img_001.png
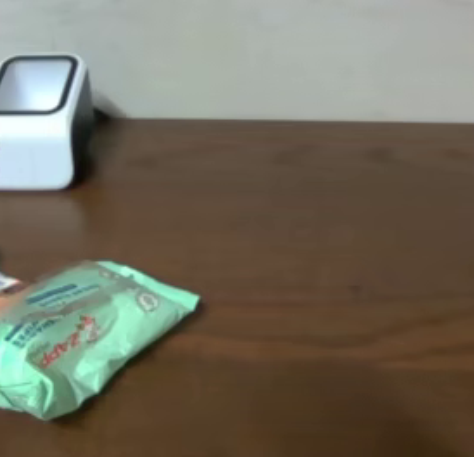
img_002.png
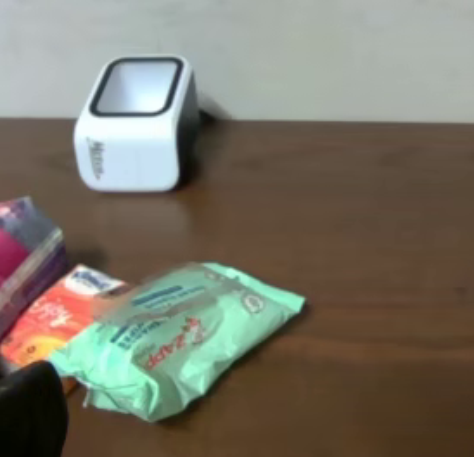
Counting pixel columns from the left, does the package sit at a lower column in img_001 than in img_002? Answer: Yes
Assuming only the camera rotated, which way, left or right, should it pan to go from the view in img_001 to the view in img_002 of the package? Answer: Left
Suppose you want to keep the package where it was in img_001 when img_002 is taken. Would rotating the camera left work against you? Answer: Yes
